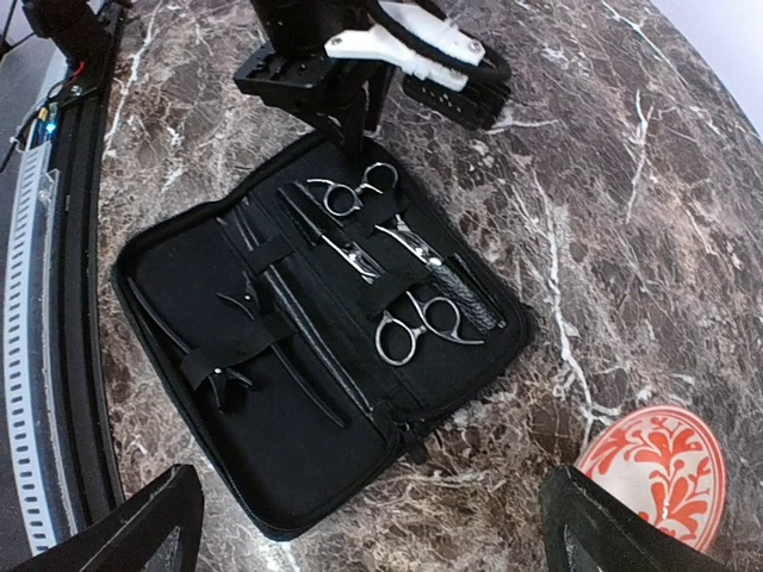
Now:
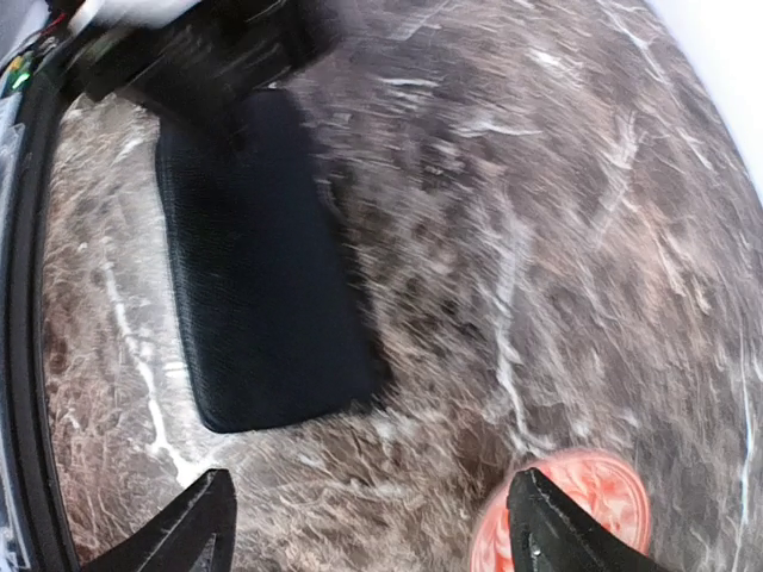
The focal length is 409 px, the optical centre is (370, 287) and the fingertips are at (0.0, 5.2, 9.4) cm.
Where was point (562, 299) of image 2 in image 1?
[604, 271]
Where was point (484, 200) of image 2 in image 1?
[517, 189]
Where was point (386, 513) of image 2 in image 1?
[471, 500]
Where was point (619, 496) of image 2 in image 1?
[693, 449]
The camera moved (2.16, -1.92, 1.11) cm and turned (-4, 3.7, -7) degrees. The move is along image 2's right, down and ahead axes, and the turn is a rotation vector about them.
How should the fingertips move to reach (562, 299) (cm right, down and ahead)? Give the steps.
Match in image 1: (604, 271)
Lens distortion: significant, but it mostly cancels in the depth
Corrected for the turn = (604, 271) rotated by (4, -3.7, 7) degrees = (573, 270)
Parallax in y = 270 - 299 = -29 px
Pixels from centre = 270 - 287 = -17 px
Depth = (focal length * move down - pixels from centre * move ahead) / parallax = (409 * (-1.92) - (-17) * 1.11) / (-29) = (-785.28 - (-18.87)) / (-29) = -766.41 / (-29) = 26.4 cm
Right of the camera ≈ 13.4 cm
Down from the camera ≈ 0.9 cm
Offset = (right, down, depth) - fingertips = (13.4, 0.9, 26.4) - (0.0, 5.2, 9.4) = (13.4, -4.3, 17.0) cm
Would closing now pinch that exact spot? no
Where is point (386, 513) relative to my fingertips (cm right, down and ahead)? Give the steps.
Match in image 1: (471, 500)
Lens distortion: significant, but it mostly cancels in the depth
Corrected for the turn = (471, 500) rotated by (4, -3.7, 7) degrees = (417, 471)
Parallax in y = 471 - 513 = -42 px
Pixels from centre = 471 - 287 = 184 px
Depth = (focal length * move down - pixels from centre * move ahead) / parallax = (409 * (-1.92) - 184 * 1.11) / (-42) = (-785.28 - 204.24) / (-42) = -989.52 / (-42) = 23.6 cm
Right of the camera ≈ 1.0 cm
Down from the camera ≈ 14.6 cm
Offset = (right, down, depth) - fingertips = (1.0, 14.6, 23.6) - (0.0, 5.2, 9.4) = (1.0, 9.4, 14.2) cm
Would closing now pinch that exact spot? no
